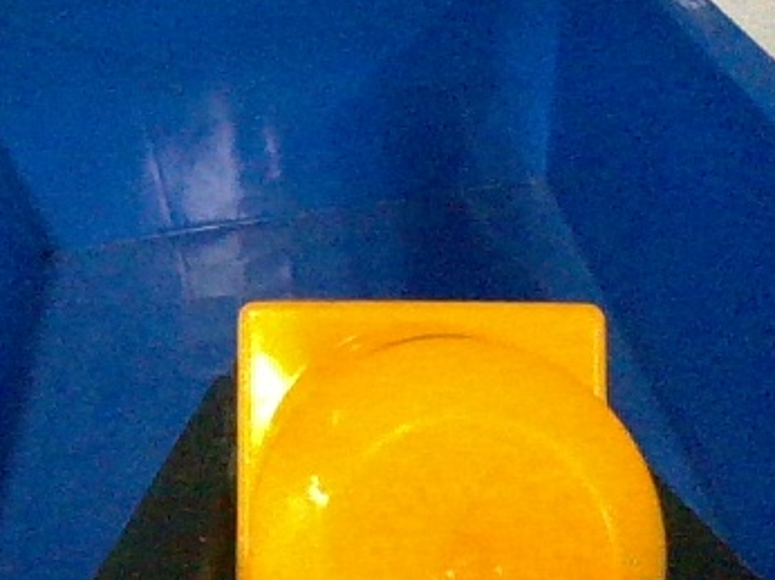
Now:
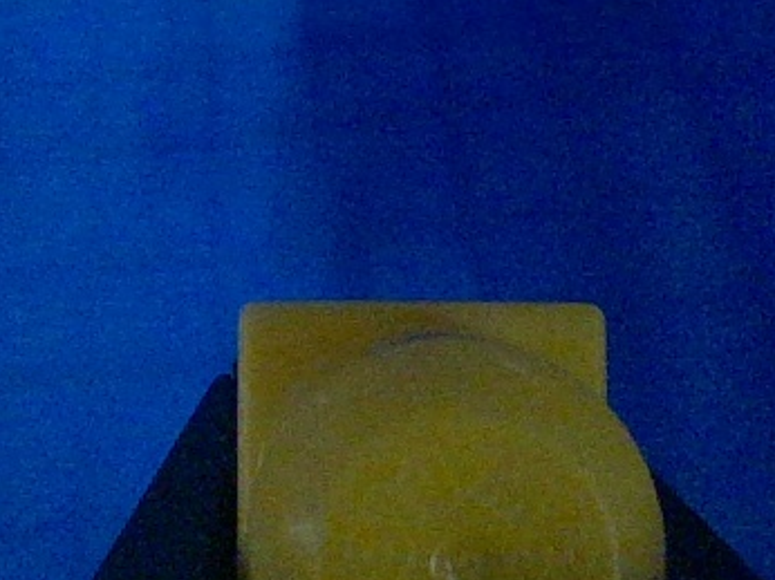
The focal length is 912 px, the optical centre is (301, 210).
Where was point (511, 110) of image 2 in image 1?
hidden
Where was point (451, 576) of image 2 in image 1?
moved
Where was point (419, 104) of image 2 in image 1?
hidden
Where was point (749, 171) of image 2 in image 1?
hidden
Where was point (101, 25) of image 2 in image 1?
[181, 319]
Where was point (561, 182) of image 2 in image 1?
hidden
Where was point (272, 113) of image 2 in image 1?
hidden
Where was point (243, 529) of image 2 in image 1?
on the gripper
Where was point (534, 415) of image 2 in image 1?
on the gripper
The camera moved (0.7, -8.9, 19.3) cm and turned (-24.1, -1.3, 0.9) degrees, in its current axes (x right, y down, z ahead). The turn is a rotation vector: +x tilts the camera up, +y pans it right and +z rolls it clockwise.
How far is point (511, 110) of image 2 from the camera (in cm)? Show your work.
In image 1: hidden, so can't triangulate
Estimated depth ≈ 24.2 cm
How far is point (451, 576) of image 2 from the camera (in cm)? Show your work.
In image 1: it moved, so can't triangulate
Estimated depth ≈ 6.4 cm
